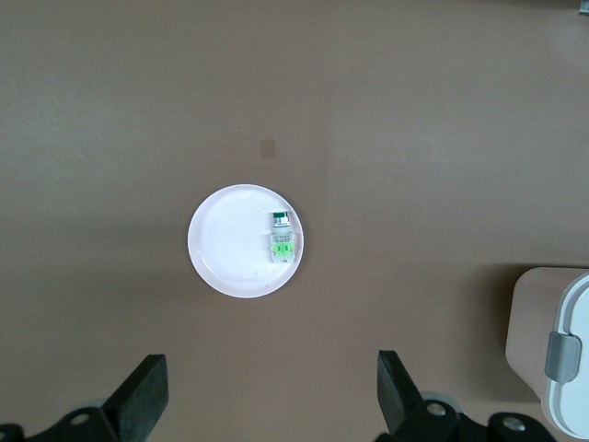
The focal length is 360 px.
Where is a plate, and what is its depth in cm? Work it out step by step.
Location: (230, 229)
Edge pixels: (188, 241), (303, 241)
Size in pixels = 303 − 188 = 115 px
Real size ≈ 18.7 cm
Depth = focal length × real size / size in pixels = 360 × 18.7 / 115 = 58.5 cm
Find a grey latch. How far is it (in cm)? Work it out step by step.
Location: (563, 358)
Edge pixels: (559, 382), (567, 335)
Size in pixels = √((567 − 559)² + (382 − 335)²) = 48 px
Real size ≈ 6.3 cm
Depth = focal length × real size / size in pixels = 360 × 6.3 / 48 = 47.2 cm
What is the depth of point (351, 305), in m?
0.611
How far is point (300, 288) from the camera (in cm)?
60.4
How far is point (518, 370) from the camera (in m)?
0.561
